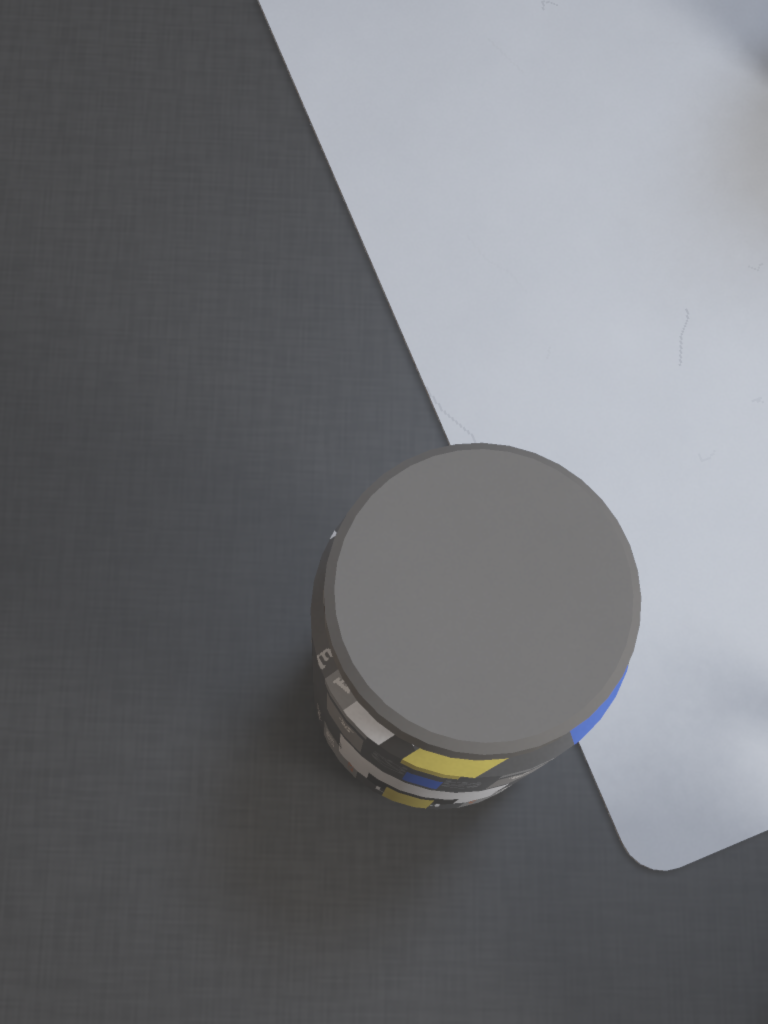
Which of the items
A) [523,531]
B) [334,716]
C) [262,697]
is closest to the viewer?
[523,531]

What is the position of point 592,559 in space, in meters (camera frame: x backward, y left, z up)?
(-0.268, -0.040, -0.009)

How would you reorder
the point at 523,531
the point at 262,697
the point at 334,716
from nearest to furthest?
1. the point at 523,531
2. the point at 334,716
3. the point at 262,697

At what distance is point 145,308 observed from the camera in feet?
1.347

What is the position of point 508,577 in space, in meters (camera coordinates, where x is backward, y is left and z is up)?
(-0.266, -0.024, -0.013)

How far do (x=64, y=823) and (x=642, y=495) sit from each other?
7.27 inches

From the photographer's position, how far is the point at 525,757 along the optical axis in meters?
0.274

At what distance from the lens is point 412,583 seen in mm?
265

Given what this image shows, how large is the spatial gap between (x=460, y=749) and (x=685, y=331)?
7.84 inches

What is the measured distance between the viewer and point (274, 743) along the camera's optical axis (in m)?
0.378

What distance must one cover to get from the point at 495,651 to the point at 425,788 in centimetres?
6.2

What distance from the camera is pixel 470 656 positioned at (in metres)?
0.261

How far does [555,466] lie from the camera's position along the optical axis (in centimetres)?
27.3

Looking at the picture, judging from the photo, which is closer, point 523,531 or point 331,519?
point 523,531

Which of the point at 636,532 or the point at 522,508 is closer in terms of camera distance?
the point at 522,508

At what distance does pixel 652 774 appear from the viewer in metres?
0.378

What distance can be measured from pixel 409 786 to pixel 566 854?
0.076 m

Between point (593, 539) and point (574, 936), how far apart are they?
0.146 meters

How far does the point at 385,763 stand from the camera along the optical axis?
296mm

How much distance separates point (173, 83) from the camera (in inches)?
16.99

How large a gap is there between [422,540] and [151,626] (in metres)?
0.141

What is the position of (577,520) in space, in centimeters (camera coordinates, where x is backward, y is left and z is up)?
(-27.0, -3.8, -0.2)

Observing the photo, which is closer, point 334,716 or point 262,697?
point 334,716
